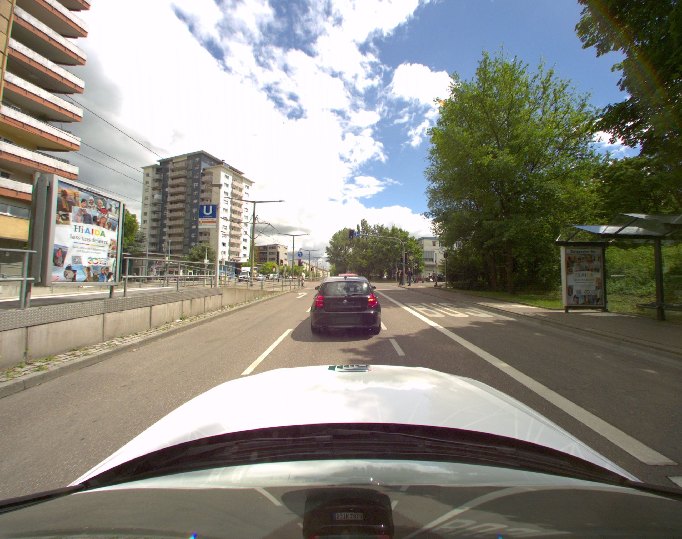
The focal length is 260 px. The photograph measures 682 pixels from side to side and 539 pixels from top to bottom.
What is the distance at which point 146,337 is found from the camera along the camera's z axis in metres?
5.61

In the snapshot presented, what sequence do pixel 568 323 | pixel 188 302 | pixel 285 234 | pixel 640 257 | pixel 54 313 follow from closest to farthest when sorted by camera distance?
pixel 54 313, pixel 568 323, pixel 188 302, pixel 640 257, pixel 285 234

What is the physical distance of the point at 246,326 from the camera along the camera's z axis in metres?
7.22

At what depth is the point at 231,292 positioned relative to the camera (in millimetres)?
10821

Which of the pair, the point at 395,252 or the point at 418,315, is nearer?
the point at 418,315

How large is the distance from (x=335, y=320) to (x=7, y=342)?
5.02 meters

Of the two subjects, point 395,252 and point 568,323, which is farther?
point 395,252

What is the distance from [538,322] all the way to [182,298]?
10.3 meters

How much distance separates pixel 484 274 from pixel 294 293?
1668 centimetres

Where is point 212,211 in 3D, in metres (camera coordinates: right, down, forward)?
(-5.17, -2.16, 9.93)

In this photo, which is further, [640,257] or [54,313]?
[640,257]

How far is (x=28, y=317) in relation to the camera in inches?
154

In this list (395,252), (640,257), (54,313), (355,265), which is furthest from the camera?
(355,265)

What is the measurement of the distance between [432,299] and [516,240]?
6.43m

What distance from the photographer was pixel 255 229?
28.8 m

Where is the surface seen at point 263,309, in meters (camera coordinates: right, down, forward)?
(-3.43, 1.70, 10.60)

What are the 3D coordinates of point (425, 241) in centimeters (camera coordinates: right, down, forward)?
(1949, -625, 6214)

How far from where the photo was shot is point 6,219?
65.7 ft

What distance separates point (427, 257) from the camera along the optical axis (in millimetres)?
61417

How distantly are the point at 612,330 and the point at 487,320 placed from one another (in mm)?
2625

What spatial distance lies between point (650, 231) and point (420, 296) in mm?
9919

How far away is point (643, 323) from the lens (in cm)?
661

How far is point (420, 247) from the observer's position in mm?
62993
